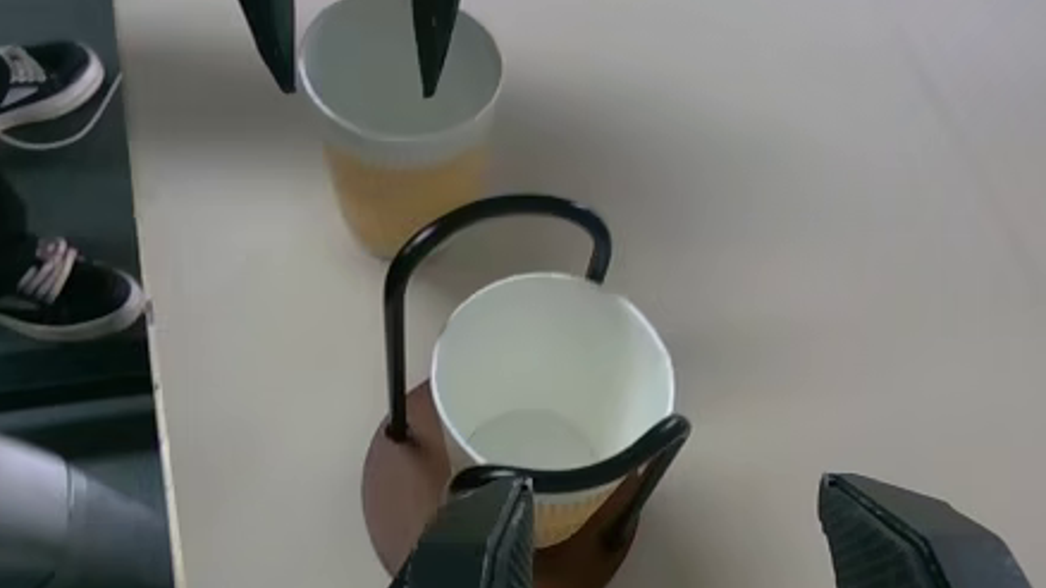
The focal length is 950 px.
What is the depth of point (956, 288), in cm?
44.7
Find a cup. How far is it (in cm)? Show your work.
Pixel: (407, 156)
Opposite edges: (323, 142), (500, 84)
Span in pixels = sqrt((500 - 323)^2 + (142 - 84)^2) = 186 px
Actual span ≈ 7.0 cm
Depth = focal length * actual span / span in pixels = 950 * 7.0 / 186 = 35.8 cm
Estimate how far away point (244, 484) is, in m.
0.35
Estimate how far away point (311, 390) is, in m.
0.38
